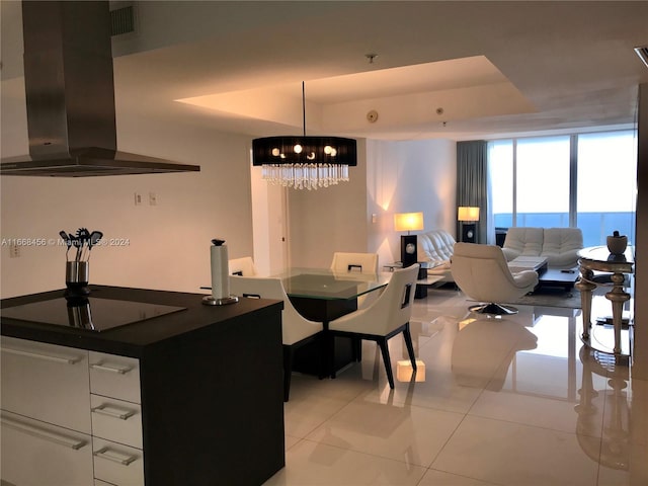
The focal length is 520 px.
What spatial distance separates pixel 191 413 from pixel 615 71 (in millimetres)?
3412

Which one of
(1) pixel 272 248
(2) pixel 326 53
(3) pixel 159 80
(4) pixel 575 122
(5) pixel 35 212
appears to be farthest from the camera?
(1) pixel 272 248

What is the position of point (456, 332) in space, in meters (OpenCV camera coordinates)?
(1.40, 0.95, 5.54)

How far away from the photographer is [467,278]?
6234 mm

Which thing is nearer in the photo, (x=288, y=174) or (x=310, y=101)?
(x=288, y=174)

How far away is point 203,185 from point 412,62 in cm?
322

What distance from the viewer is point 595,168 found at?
994 centimetres

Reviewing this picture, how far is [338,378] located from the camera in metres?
4.23

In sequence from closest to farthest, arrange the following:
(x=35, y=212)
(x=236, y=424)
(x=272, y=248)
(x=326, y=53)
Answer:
(x=236, y=424) < (x=326, y=53) < (x=35, y=212) < (x=272, y=248)

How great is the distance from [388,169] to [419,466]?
5.71 meters

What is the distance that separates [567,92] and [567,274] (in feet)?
14.2

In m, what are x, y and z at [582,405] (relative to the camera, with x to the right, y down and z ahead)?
(1.77, 1.11, 3.56)

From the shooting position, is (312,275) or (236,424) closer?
(236,424)

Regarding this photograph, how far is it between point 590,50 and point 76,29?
2.88m

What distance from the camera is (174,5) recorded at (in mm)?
2836

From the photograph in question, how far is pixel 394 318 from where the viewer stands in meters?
4.01

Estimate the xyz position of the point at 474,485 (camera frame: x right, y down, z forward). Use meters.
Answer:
(0.75, 1.21, 2.60)

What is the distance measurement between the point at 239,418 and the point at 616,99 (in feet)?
14.0

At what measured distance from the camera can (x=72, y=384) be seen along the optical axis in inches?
88.8

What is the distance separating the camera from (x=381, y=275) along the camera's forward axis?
4.78 metres

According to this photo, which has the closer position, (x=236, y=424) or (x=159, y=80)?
(x=236, y=424)

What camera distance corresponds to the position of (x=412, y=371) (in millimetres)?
4312

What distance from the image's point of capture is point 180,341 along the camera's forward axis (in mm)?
2160
